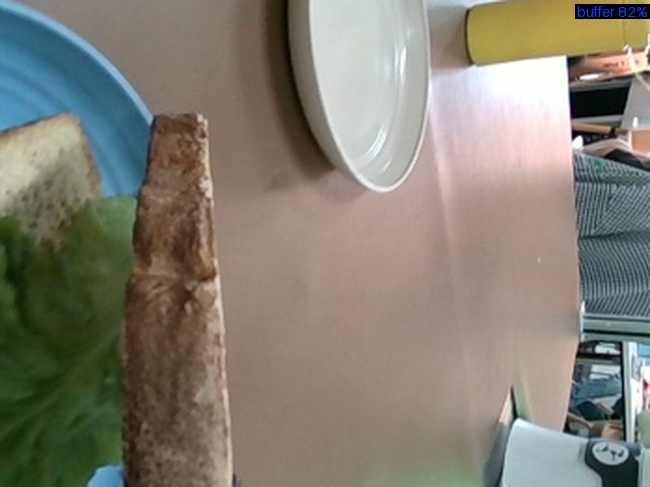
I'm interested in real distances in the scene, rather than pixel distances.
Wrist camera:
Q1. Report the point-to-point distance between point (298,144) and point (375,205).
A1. about 129 mm

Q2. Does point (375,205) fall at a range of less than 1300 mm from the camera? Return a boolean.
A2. true

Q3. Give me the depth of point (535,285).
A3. about 1149 mm

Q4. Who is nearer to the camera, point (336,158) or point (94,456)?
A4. point (94,456)

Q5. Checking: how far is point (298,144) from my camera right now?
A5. about 449 mm

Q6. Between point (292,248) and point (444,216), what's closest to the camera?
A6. point (292,248)

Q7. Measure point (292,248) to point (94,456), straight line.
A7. about 239 mm

